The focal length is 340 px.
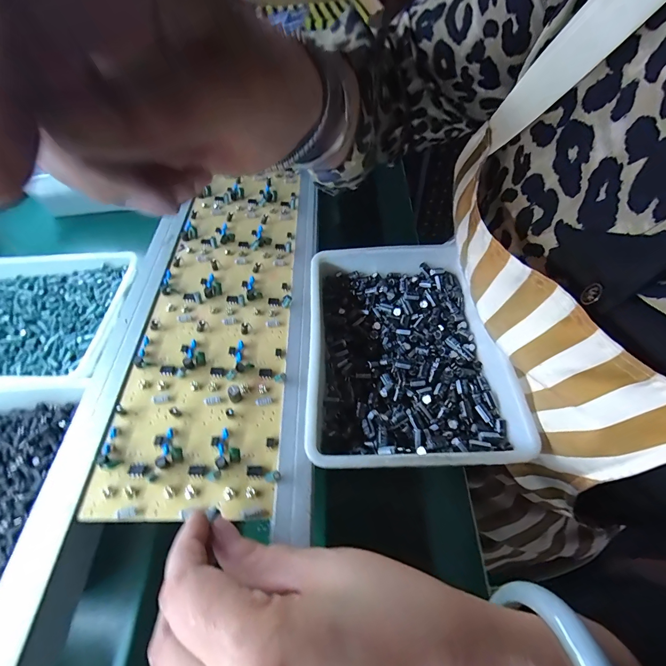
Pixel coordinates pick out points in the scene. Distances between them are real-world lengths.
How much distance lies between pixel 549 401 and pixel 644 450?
59 mm

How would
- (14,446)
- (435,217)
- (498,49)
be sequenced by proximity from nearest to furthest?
(498,49) < (14,446) < (435,217)

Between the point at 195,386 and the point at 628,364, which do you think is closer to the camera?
the point at 628,364

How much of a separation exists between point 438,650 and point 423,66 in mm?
351

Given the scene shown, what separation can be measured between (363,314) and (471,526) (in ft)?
0.614

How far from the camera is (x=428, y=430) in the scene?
0.247 meters

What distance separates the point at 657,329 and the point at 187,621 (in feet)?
0.729

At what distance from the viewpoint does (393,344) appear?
0.308m

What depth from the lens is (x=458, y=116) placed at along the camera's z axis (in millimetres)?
285

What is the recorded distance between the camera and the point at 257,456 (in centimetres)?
21.9

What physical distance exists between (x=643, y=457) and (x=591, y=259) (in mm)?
98

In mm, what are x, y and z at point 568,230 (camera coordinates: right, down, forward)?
(126, -55, 183)

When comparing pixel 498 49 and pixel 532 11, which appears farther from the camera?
pixel 498 49

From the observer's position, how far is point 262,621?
116 millimetres

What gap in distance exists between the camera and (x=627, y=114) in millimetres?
157

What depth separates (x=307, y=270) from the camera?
12.48 inches

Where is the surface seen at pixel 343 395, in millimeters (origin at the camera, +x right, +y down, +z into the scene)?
(9, 50, 271)

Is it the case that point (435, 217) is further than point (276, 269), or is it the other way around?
point (435, 217)

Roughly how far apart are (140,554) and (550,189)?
1.180ft

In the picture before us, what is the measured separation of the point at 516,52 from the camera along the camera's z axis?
223 millimetres

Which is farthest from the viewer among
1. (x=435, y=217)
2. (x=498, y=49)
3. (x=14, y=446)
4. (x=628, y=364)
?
(x=435, y=217)

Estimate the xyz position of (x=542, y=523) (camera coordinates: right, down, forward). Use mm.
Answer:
(201, 182, 328)

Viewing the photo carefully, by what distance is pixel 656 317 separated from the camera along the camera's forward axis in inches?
5.95
